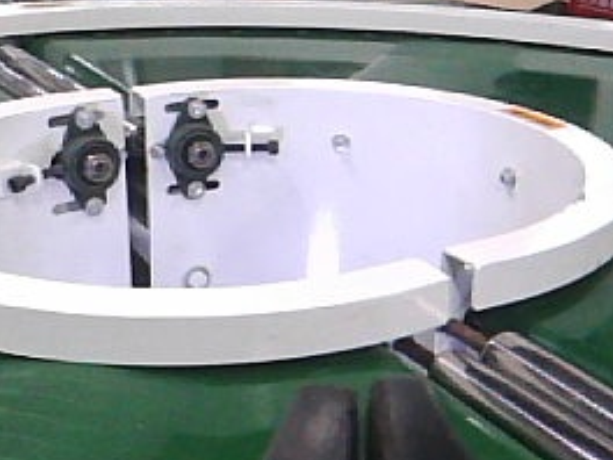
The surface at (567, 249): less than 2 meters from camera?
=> Yes.
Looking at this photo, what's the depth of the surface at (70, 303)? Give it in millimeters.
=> About 678 millimeters.
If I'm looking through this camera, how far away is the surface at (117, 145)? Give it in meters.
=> About 1.127 meters.
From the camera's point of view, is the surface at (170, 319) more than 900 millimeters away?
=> No.
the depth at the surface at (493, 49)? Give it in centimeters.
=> About 160.8 centimeters.
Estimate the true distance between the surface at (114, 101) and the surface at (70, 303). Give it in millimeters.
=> About 480 millimeters.
